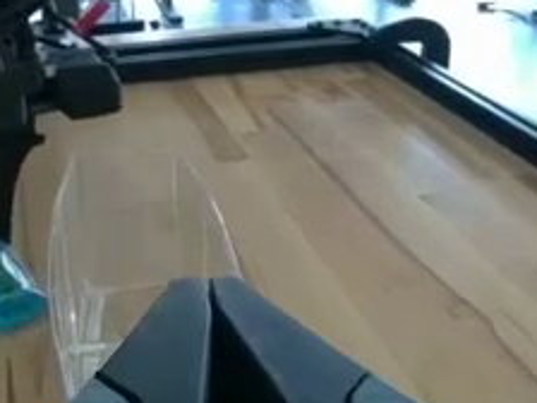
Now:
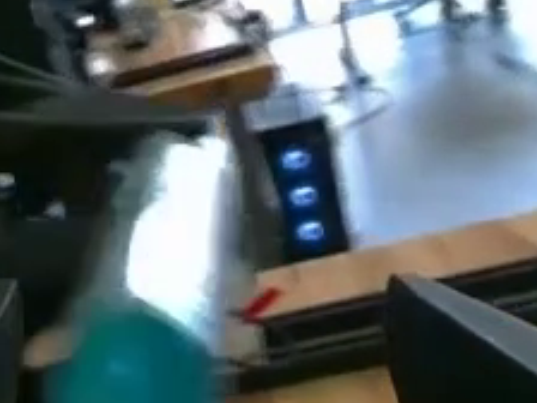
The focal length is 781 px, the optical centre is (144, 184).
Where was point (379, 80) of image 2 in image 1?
[192, 25]
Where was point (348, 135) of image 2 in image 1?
hidden
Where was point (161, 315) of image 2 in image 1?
moved
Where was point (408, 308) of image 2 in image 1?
on the gripper
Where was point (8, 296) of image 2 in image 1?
on the gripper
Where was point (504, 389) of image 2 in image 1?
on the gripper
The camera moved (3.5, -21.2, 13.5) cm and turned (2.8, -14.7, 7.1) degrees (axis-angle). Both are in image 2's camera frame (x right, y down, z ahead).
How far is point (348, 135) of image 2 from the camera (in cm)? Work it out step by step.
In image 1: hidden, so can't triangulate
Estimated depth ≈ 324.2 cm
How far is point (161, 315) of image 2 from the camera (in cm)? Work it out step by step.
In image 1: it moved, so can't triangulate
Estimated depth ≈ 8.8 cm
